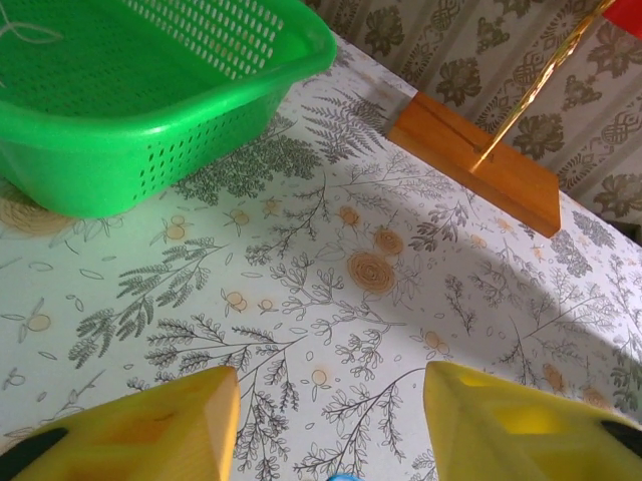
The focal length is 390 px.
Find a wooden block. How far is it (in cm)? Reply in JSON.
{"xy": [512, 180], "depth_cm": 44.1}
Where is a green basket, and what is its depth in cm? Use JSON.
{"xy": [150, 87], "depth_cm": 32.9}
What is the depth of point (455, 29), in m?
0.549
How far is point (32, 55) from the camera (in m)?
0.301
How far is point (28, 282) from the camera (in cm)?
20.2
